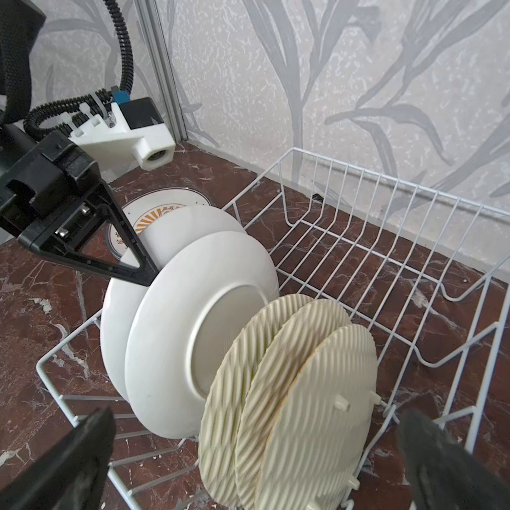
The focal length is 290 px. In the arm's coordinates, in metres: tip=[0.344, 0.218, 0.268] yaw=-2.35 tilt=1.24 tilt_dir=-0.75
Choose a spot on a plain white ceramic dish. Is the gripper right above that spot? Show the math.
Plain white ceramic dish: pixel (216, 284)
Where the gripper would land: (270, 486)
Error right in the picture ≈ -0.044 m
Error up in the picture ≈ 0.133 m
Picture right, in the arm's axes = (cos(yaw), sin(yaw)) = (cos(-2.35), sin(-2.35)) = (-0.703, -0.711)
Picture up, in the arm's axes = (-sin(yaw), cos(yaw)) = (0.711, -0.703)
Move = error right · picture right + error up · picture up = -0.044 · (-0.703, -0.711) + 0.133 · (0.711, -0.703) = (0.125, -0.062) m
New position = tip + move = (0.344, 0.218) + (0.125, -0.062) = (0.469, 0.156) m
Distance to move = √(0.125² + (-0.062)²) = 0.140 m
Lined up (within 0.02 m)? 0.140 ≥ 0.02, so no
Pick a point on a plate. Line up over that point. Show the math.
Plate: pixel (238, 367)
Where the gripper would land: (270, 486)
Error right in the picture ≈ -0.020 m
Error up in the picture ≈ 0.062 m
Picture right, in the arm's axes = (cos(yaw), sin(yaw)) = (cos(-2.35), sin(-2.35)) = (-0.703, -0.711)
Picture up, in the arm's axes = (-sin(yaw), cos(yaw)) = (0.711, -0.703)
Move = error right · picture right + error up · picture up = -0.020 · (-0.703, -0.711) + 0.062 · (0.711, -0.703) = (0.058, -0.029) m
New position = tip + move = (0.344, 0.218) + (0.058, -0.029) = (0.402, 0.189) m
Distance to move = √(0.058² + (-0.029)²) = 0.065 m
Lined up before the move (within 0.02 m)? 0.065 ≥ 0.02, so no
